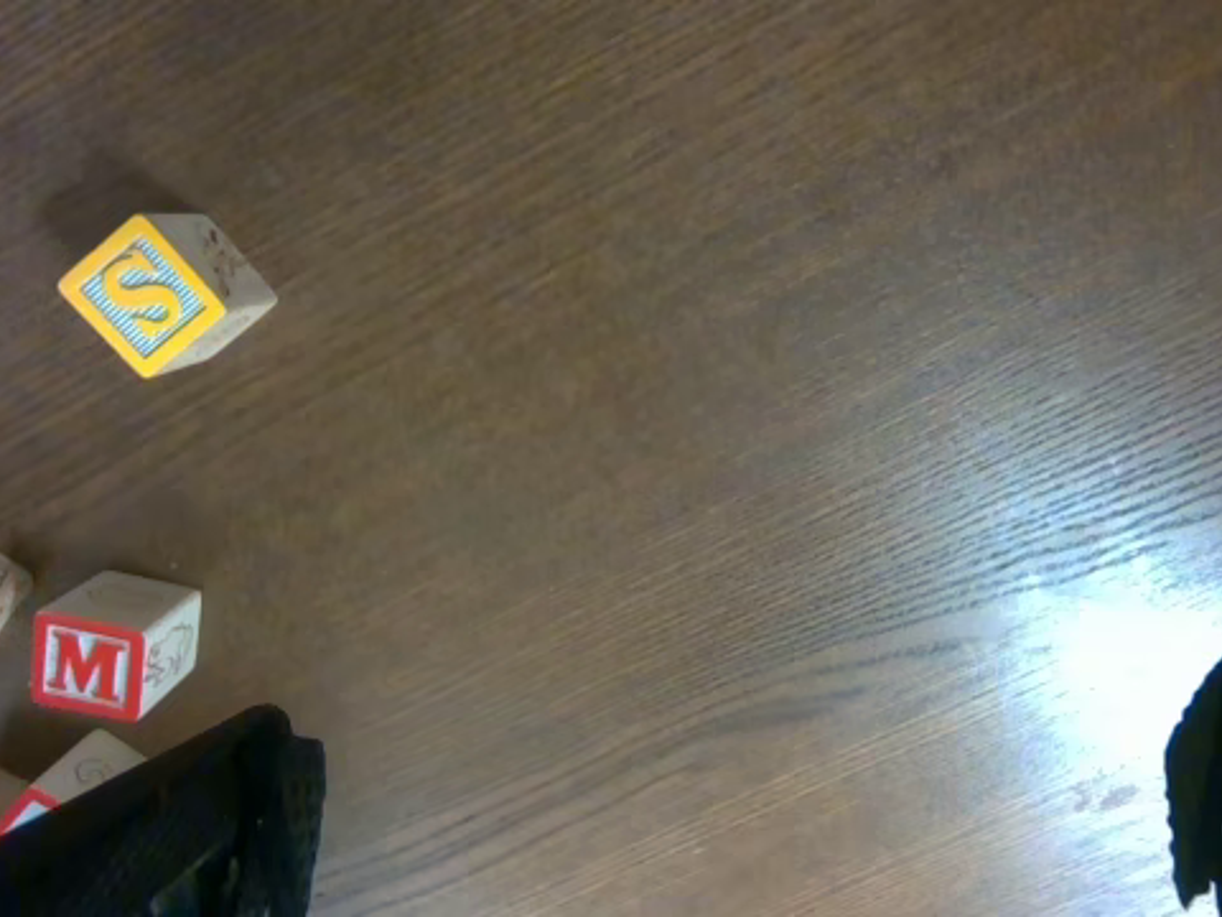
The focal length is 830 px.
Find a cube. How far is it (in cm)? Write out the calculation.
Position in the image: (166, 289)
Endpoints: (108, 343), (227, 239)
Size in pixels = sqrt((227 - 108)^2 + (343 - 239)^2) = 158 px
Real size: about 4.0 cm
Depth = focal length * real size / size in pixels = 830 * 4.0 / 158 = 21.0 cm
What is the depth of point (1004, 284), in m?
0.246
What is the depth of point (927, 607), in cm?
27.5
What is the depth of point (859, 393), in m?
0.253
